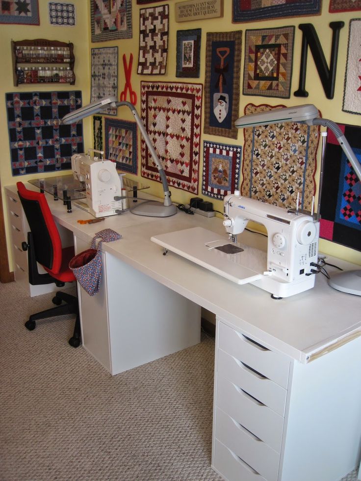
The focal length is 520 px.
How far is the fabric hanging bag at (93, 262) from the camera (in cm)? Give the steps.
Opposite edges: (112, 229), (86, 292)
Real size ≈ 32.4 cm
Size in pixels = √((112 - 86)² + (292 - 229)²) = 68 px
Distance from the camera = focal length × real size / size in pixels = 520 × 32.4 / 68 = 247.8 cm
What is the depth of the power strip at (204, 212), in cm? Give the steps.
Opposite edges: (190, 209), (215, 213)
Real size ≈ 13.8 cm
Size in pixels = √((215 - 190)² + (213 - 209)²) = 25 px
Distance from the camera = focal length × real size / size in pixels = 520 × 13.8 / 25 = 287.0 cm
